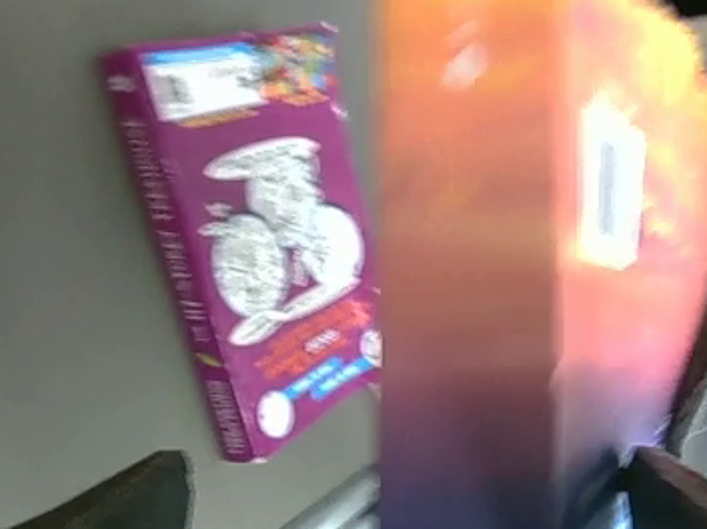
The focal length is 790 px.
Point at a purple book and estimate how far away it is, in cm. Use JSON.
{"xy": [231, 121], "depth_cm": 36.8}
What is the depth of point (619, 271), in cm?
12.9
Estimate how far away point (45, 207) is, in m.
0.309
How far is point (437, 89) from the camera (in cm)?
10.3
